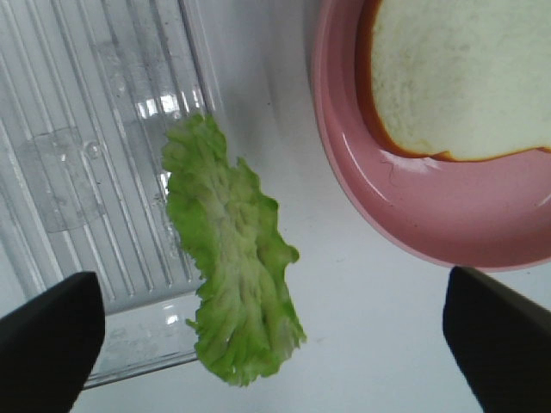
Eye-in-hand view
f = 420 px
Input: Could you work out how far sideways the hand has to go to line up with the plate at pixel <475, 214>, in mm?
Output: Roughly 118 millimeters right.
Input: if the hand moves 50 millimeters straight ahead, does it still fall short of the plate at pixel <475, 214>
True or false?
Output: true
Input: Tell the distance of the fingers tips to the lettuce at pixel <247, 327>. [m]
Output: 0.029 meters in a straight line.
